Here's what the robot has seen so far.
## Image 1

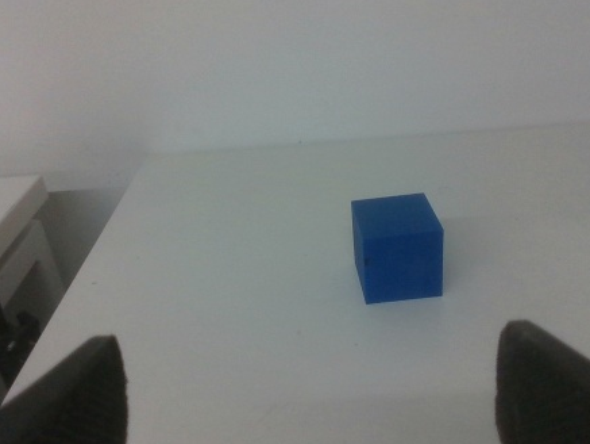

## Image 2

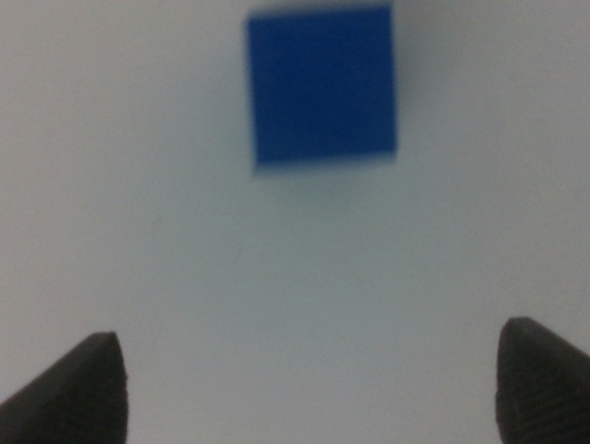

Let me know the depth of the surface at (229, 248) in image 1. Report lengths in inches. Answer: Approximately 19 inches
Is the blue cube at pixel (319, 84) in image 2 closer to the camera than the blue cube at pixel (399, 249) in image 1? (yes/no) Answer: Yes
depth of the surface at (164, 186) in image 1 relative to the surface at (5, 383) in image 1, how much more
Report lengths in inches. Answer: Approximately 4 inches
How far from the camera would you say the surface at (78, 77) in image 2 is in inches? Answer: Approximately 10 inches
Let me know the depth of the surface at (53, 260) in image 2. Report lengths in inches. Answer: Approximately 10 inches
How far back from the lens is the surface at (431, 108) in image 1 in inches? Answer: Approximately 24 inches
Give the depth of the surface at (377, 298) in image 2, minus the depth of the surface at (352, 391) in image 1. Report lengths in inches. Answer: -3 inches
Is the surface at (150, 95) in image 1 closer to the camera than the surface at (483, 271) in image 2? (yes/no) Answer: No
